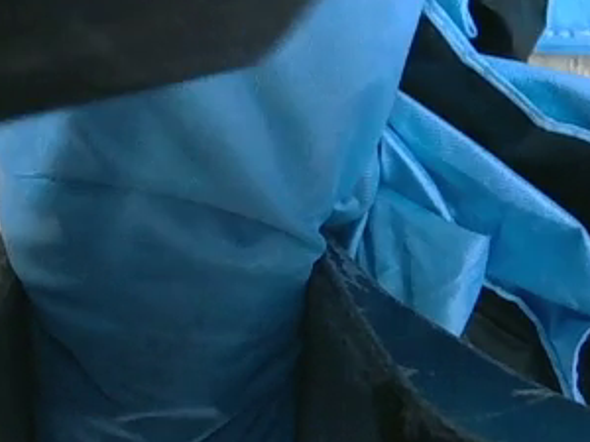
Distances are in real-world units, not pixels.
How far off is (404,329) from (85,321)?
0.040 metres

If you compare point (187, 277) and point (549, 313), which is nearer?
point (187, 277)

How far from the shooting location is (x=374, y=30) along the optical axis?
0.094 metres

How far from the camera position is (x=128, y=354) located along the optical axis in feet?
0.366

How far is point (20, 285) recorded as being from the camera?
0.116 meters

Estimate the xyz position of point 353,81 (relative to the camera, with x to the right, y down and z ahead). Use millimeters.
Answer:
(6, -16, 97)

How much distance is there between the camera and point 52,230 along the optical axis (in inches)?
3.98

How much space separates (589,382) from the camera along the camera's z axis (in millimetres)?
137

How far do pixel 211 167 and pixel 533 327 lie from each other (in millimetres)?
64

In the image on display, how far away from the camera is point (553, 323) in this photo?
0.135m

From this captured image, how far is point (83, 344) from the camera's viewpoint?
11.1 cm

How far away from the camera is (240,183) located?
0.323 feet

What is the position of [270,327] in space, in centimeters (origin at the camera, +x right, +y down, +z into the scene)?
(-0.4, 1.4, 11.4)

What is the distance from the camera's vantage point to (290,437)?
12.9 centimetres

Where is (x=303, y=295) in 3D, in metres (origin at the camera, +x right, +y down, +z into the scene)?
(0.001, 0.010, 0.116)

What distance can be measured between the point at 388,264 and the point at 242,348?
0.026 metres

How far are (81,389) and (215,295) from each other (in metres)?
0.026

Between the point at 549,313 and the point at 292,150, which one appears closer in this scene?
the point at 292,150

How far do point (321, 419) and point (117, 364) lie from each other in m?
0.028
